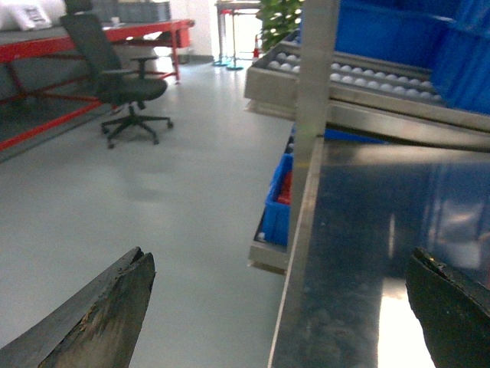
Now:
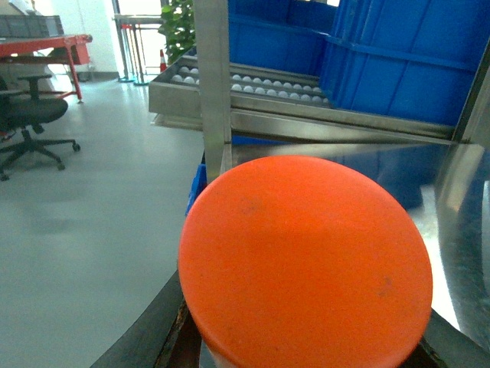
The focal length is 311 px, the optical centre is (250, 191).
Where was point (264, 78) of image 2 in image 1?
[366, 69]
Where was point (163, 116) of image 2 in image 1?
[256, 102]
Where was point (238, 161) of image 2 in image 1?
[328, 156]
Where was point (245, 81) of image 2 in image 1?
[344, 71]
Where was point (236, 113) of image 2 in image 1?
[334, 105]
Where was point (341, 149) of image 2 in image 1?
[452, 156]
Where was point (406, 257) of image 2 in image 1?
out of view
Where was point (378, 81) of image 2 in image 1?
out of view
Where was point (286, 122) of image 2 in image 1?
[388, 119]
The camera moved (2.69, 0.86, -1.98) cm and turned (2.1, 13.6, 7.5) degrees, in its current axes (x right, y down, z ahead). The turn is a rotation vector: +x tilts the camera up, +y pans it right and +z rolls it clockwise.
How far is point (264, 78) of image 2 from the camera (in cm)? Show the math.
Same point in image 1: (366, 69)
Lens distortion: small
Without the rotation = (366, 69) rotated by (-2.1, -13.6, -7.5) degrees = (272, 79)
Shift in x = 272 − 264 = 8 px, too small to triangulate
Depth ≈ 112.4 cm
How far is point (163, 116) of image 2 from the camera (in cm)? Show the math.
Same point in image 1: (256, 102)
Lens distortion: small
Without the rotation = (256, 102) rotated by (-2.1, -13.6, -7.5) degrees = (170, 117)
Shift in x = 170 − 163 = 7 px, too small to triangulate
Depth ≈ 76.6 cm
